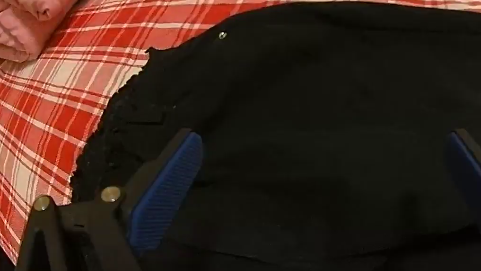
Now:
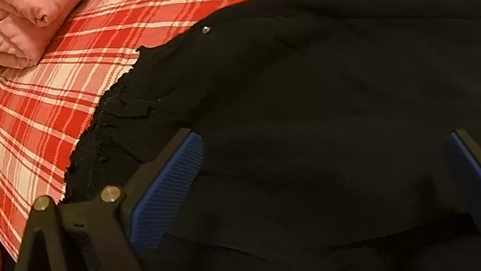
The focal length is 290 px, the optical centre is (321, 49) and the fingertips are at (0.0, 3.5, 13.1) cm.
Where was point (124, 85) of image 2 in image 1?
[134, 87]
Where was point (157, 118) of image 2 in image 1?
[171, 125]
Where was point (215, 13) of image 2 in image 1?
[230, 19]
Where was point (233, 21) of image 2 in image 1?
[249, 27]
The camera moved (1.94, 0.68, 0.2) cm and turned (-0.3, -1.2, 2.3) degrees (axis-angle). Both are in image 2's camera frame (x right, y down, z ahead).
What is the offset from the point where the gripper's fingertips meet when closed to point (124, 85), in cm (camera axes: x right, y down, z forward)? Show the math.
Same point in image 1: (134, 87)
Lens distortion: too large to triangulate
Depth ≈ 21.0 cm
Right of the camera ≈ -17.2 cm
Down from the camera ≈ 3.1 cm
From the fingertips = (right, down, depth) - fingertips = (-17.2, 3.1, 21.0) - (0.0, 3.5, 13.1) = (-17.2, -0.4, 7.9) cm
Would closing now pinch that exact spot? no
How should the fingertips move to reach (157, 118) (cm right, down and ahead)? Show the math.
Same point in image 1: (171, 125)
Lens distortion: too large to triangulate
Depth ≈ 18.9 cm
Right of the camera ≈ -12.3 cm
Down from the camera ≈ 5.2 cm
From the fingertips = (right, down, depth) - fingertips = (-12.3, 5.2, 18.9) - (0.0, 3.5, 13.1) = (-12.3, 1.7, 5.8) cm
Would closing now pinch that exact spot? no
